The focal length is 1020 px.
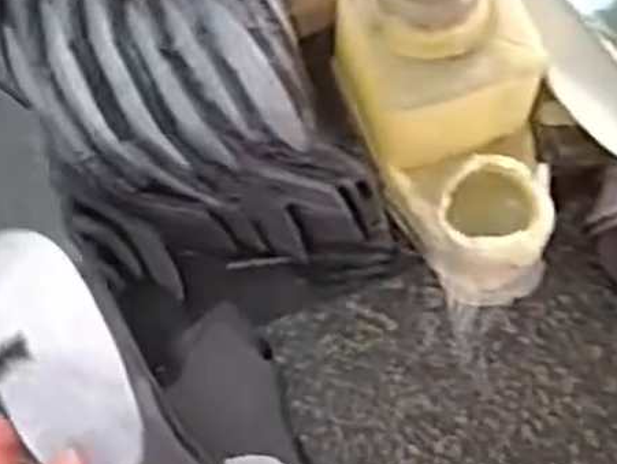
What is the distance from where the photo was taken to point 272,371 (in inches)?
27.32

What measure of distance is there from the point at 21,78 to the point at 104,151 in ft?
0.218

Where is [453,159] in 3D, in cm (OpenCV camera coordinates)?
(9.7, -4.8, 69.4)

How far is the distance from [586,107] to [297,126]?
0.685 ft

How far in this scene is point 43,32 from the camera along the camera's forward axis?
24.97 inches

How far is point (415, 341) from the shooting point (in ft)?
2.320

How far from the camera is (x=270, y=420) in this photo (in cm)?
68.4

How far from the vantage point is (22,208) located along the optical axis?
1.698ft

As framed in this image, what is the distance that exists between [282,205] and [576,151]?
20.6 cm

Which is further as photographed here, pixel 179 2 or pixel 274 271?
pixel 274 271

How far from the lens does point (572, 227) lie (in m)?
0.724

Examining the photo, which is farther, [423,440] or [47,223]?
[423,440]

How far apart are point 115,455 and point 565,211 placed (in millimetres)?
392

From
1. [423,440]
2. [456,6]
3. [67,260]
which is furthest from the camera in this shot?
[423,440]

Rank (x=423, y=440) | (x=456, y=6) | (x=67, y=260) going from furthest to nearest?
(x=423, y=440)
(x=456, y=6)
(x=67, y=260)

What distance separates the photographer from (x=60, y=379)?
0.475 metres

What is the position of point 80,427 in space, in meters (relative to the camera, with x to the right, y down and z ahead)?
(-0.108, 0.093, 0.476)

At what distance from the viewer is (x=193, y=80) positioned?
2.076 ft

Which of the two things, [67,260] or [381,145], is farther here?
[381,145]

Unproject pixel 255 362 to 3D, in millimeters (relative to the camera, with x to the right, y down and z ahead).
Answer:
(-37, 89, 694)

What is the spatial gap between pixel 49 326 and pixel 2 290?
36 mm

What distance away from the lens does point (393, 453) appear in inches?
26.86

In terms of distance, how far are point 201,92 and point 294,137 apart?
3.04 inches
